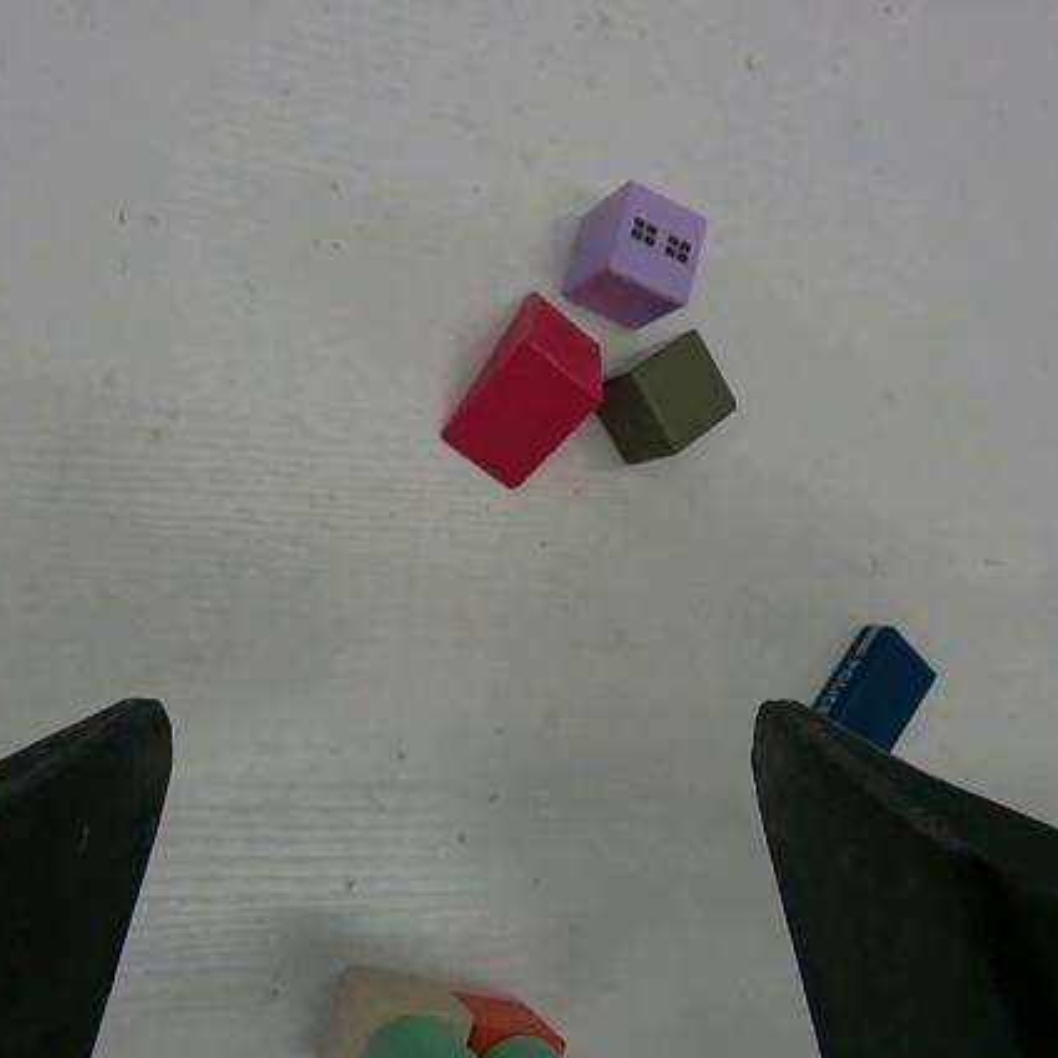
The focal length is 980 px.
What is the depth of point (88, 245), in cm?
25.4
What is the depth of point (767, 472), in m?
0.343
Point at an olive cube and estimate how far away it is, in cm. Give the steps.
Pixel: (669, 400)
Edges: (611, 436), (717, 369)
Span in the image = √((717 - 611)² + (436 - 369)²) = 125 px
Physical span ≈ 3.8 cm
Distance = focal length × physical span / span in the image = 980 × 3.8 / 125 = 29.8 cm
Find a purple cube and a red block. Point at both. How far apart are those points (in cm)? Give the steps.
Purple cube: pixel (635, 255), depth ≈ 28.8 cm
Red block: pixel (535, 388), depth ≈ 28.1 cm
Offset in the image plane ≈ 5.1 cm
Depth offset = 28.8 - 28.1 = 0.7 cm
Straight-line distance = √(offset in the image plane² + depth offset²) = √(5.1² + 0.7²) = 5.1 cm
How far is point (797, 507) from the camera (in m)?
0.348
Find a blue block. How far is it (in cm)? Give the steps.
Pixel: (879, 684)
Edges: (843, 662), (916, 709)
Span in the image = √((916 - 843)² + (709 - 662)²) = 87 px
Physical span ≈ 3.3 cm
Distance = focal length × physical span / span in the image = 980 × 3.3 / 87 = 37.2 cm
